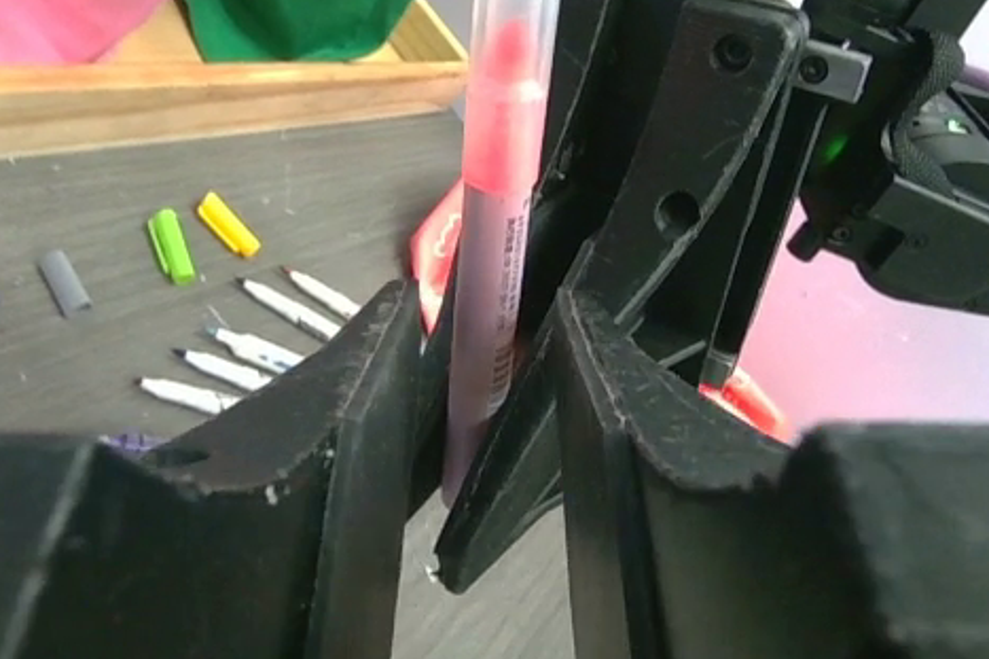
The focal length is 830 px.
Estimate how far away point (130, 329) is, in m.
0.390
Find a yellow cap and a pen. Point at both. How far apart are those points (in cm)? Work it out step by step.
Yellow cap: pixel (214, 215), depth ≈ 46.6 cm
Pen: pixel (295, 312), depth ≈ 46.4 cm
Gap in the image plane ≈ 7.1 cm
Depth gap = 46.6 − 46.4 = 0.2 cm
Straight-line distance = √(gap in the image plane² + depth gap²) = √(7.1² + 0.2²) = 7.1 cm
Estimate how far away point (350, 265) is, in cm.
53.4
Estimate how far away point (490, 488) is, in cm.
14.9
